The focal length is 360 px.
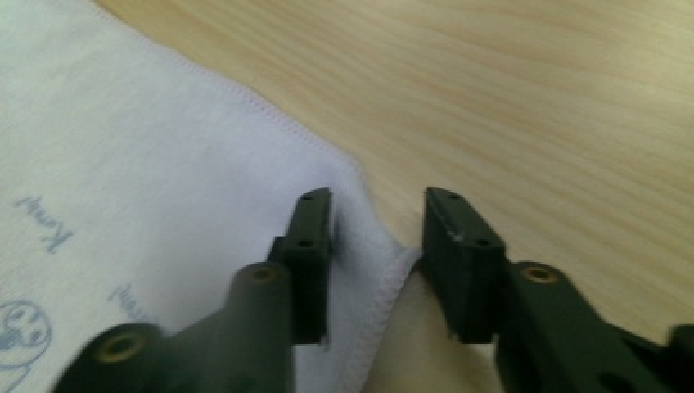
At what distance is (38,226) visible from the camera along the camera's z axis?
0.380 feet

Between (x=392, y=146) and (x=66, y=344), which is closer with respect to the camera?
(x=66, y=344)

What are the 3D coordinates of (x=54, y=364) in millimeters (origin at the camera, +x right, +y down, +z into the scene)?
(-77, 45, 94)

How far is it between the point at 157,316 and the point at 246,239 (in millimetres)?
31

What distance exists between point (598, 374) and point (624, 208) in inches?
3.49

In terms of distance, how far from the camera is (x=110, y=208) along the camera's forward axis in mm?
117

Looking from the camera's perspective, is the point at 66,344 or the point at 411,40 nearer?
the point at 66,344

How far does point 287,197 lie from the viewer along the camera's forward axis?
0.356 ft

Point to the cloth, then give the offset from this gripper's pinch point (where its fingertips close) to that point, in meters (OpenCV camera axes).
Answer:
(123,140), offset (-0.094, -0.028, 0.022)

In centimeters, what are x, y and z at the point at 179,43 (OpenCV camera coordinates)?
(-7.8, -7.1, 16.5)

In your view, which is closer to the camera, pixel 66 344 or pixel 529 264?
pixel 529 264

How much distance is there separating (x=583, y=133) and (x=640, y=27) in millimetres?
59

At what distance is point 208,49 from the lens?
16.0 cm

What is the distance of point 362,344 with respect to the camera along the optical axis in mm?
85

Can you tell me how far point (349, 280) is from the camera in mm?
93

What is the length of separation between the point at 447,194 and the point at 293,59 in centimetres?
9.8

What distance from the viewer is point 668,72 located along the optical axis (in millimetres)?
132

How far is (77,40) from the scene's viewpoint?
0.556 ft
